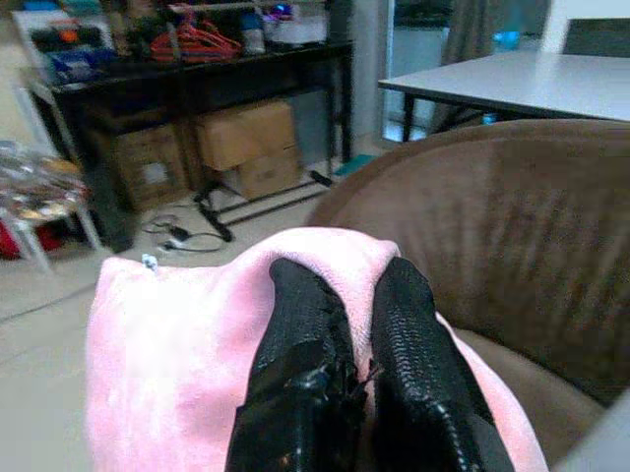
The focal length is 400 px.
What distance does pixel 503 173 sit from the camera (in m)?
0.649

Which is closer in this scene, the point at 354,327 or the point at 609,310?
the point at 354,327

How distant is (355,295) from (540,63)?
1.272m

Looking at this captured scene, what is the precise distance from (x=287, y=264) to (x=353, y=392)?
0.034 meters

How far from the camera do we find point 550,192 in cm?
61.0

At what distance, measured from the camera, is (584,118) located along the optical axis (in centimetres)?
69.2

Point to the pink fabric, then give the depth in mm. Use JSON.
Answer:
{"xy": [167, 374], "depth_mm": 114}

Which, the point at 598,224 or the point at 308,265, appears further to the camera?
the point at 598,224

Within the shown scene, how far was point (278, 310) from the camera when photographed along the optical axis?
2.94 inches

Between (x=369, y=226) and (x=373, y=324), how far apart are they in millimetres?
602

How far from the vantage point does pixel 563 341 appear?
60.7 centimetres

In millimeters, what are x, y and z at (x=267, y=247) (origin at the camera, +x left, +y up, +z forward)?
(13, -4, 105)

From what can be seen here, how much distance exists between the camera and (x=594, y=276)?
0.570m

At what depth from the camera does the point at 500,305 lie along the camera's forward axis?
0.669 metres

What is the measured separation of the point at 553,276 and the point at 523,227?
85 millimetres

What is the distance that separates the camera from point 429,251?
0.687 metres

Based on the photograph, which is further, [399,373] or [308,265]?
[308,265]

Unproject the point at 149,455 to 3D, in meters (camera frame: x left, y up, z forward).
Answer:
(0.044, -0.058, 0.105)
